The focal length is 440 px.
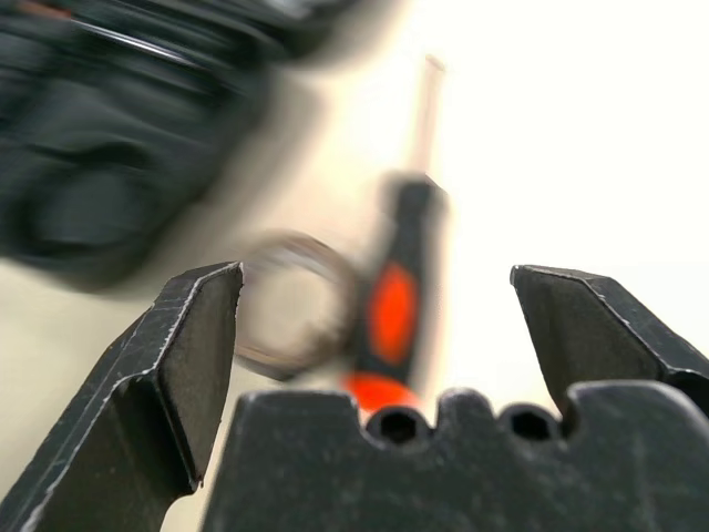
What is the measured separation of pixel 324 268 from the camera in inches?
6.74

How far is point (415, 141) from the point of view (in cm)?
20.7

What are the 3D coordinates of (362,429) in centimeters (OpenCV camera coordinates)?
(0.1, 2.0, 5.2)

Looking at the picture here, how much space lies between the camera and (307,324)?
0.163m

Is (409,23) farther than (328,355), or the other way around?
(409,23)

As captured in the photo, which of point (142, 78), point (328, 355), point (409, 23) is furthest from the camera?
point (409, 23)

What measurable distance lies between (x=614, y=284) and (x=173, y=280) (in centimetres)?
7.6

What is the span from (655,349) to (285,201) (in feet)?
0.491

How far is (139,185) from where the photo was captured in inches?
6.78

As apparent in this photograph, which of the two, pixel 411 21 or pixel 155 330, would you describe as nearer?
pixel 155 330

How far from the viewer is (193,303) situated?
7.2 centimetres

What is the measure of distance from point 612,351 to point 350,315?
10.4cm

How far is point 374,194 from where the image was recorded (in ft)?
0.626

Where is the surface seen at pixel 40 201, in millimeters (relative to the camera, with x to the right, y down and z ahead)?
(-120, -24, 168)

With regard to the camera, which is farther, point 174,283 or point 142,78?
point 142,78

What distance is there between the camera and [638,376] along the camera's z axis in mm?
63

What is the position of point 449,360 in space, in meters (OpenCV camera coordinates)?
(0.035, 0.034, 0.156)

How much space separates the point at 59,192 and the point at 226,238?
6.7cm

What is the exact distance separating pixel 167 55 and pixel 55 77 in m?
0.051

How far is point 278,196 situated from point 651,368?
0.153 meters

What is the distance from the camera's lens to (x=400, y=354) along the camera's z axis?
5.70 inches

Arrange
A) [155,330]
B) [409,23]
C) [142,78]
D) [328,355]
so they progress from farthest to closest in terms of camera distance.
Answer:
1. [409,23]
2. [142,78]
3. [328,355]
4. [155,330]

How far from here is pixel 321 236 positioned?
0.178m
